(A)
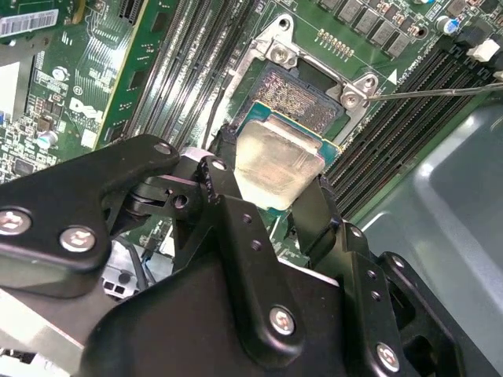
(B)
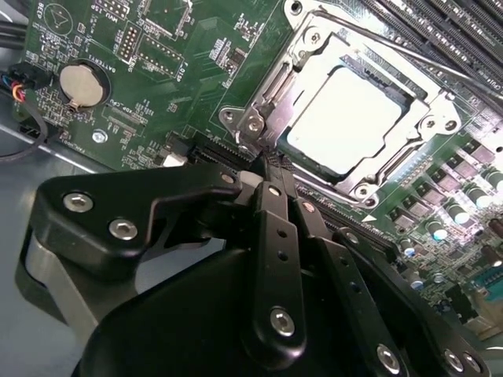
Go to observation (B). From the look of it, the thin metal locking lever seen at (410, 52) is 134 mm from the camera.
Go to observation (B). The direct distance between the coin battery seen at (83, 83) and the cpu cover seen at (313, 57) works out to 105 mm.
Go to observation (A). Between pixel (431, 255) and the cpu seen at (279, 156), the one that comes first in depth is the cpu seen at (279, 156).
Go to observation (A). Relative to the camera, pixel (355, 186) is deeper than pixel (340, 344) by 134 mm.
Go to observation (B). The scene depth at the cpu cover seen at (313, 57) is 132 mm.
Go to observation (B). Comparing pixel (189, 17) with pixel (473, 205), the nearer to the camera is pixel (189, 17).
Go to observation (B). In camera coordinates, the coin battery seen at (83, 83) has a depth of 143 mm.
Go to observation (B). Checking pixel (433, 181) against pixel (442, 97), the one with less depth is pixel (442, 97).
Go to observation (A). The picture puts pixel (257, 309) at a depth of 61 mm.
